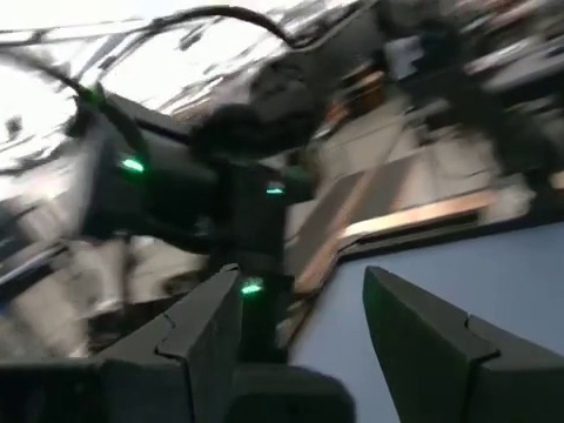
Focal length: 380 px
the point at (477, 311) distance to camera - 53 centimetres
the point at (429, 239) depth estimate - 74 centimetres
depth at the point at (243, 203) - 23 centimetres
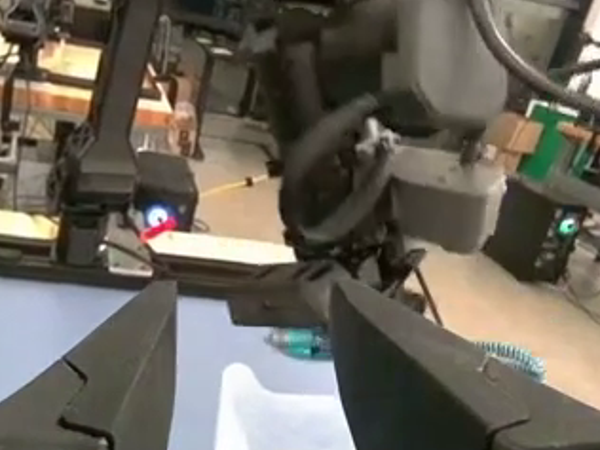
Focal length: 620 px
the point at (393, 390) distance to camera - 8 centimetres
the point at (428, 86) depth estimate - 28 centimetres
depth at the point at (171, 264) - 74 centimetres
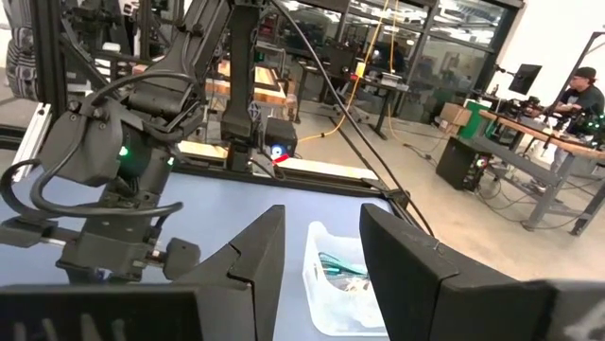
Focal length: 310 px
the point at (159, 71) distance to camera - 32 centimetres
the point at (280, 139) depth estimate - 214 centimetres
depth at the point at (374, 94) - 471 centimetres
